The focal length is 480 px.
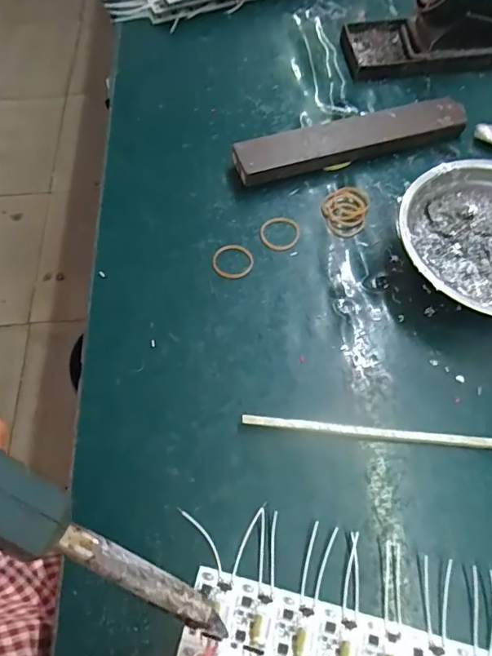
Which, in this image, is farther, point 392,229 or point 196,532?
point 392,229

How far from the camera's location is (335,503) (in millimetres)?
286

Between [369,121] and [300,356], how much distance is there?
0.212 metres

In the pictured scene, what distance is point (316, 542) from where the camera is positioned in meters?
0.276

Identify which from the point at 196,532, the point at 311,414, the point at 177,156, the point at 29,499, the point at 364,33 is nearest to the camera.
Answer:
the point at 29,499

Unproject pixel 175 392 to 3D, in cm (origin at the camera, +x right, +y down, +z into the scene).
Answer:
(-4.6, 4.1, 31.7)

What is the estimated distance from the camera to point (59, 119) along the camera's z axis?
4.574ft

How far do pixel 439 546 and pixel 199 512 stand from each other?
5.34 inches

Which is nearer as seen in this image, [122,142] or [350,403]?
[350,403]

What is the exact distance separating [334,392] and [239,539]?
106 mm

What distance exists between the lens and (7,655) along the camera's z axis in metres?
0.306

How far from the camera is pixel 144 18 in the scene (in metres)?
0.467

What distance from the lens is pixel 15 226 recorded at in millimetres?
1372

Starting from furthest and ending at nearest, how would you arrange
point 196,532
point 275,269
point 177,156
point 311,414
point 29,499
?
point 177,156
point 275,269
point 311,414
point 196,532
point 29,499

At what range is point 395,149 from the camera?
1.307 feet

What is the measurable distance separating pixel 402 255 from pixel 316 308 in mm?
80

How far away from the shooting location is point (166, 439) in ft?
0.994

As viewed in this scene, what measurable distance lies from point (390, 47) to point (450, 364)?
1.049 ft

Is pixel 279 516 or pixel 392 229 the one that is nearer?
pixel 279 516

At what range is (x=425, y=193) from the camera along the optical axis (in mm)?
349

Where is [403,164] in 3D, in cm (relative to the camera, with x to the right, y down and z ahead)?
(13.2, -13.7, 40.3)

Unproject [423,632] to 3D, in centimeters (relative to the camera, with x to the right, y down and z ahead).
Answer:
(9.2, 15.7, 26.1)

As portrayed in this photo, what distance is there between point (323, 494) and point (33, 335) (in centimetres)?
103.0
